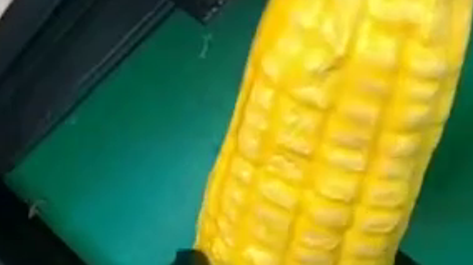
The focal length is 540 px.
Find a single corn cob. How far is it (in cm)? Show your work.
Pixel: (343, 144)
Opposite edges: (230, 121), (422, 184)
Size in pixels = sqrt((422 - 230)^2 + (184 - 121)^2) = 202 px
Real size: about 3.3 cm
Depth = focal length * real size / size in pixels = 540 * 3.3 / 202 = 8.8 cm
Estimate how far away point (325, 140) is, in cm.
8.2
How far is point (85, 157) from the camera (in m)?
0.139
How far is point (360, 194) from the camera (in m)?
0.085
